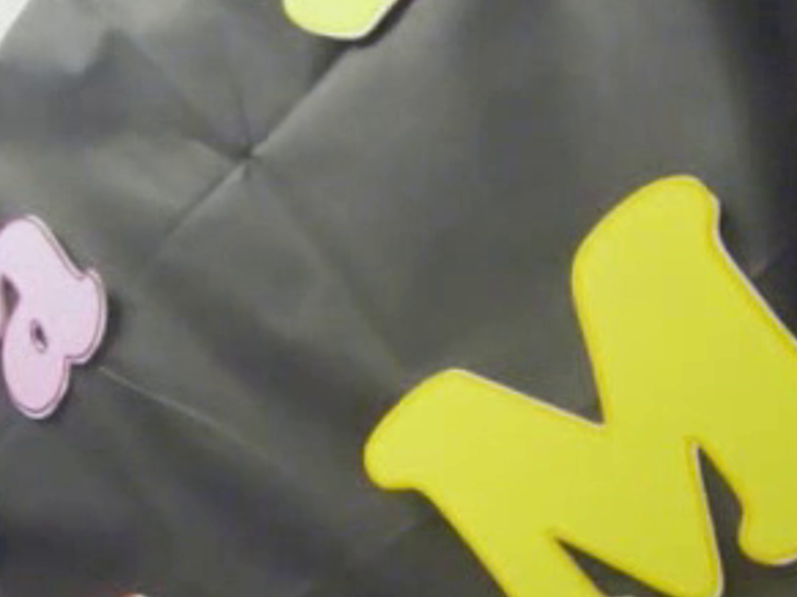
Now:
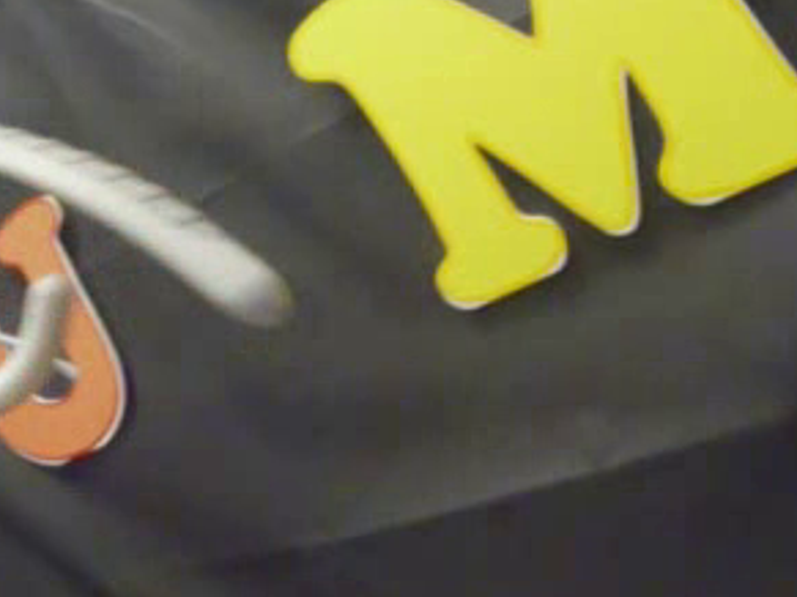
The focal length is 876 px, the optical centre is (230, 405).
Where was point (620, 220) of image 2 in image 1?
[705, 592]
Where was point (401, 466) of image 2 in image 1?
out of view
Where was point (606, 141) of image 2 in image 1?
[684, 518]
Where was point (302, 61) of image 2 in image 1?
[379, 469]
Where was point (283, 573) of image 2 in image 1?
out of view
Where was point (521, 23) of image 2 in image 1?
[589, 410]
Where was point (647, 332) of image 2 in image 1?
out of view
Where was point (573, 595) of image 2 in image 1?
out of view
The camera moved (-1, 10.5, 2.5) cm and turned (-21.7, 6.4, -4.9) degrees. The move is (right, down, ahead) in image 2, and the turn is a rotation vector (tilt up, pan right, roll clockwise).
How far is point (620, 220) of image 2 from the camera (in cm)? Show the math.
Same point in image 1: (705, 592)
Lens distortion: too large to triangulate
Depth by eye ≈ 55.8 cm
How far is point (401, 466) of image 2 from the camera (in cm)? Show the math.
Same point in image 1: out of view, so can't triangulate
Depth by eye ≈ 74.4 cm
